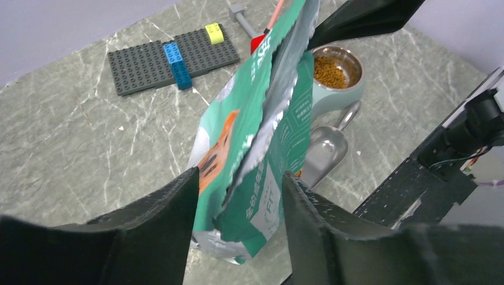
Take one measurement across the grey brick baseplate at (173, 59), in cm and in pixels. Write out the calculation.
True size ≈ 28.4 cm
Edge pixels: (112, 75), (232, 44)
Size in the image = √((232 − 112)² + (75 − 44)²) = 124 px
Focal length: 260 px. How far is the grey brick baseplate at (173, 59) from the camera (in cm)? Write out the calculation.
Distance = focal length × true size / size in the image = 260 × 28.4 / 124 = 59.5 cm
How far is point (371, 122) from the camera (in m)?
0.570
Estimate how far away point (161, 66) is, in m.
0.591
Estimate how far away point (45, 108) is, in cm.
55.5
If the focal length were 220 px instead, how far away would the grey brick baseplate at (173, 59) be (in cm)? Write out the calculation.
Distance = focal length × true size / size in the image = 220 × 28.4 / 124 = 50.4 cm
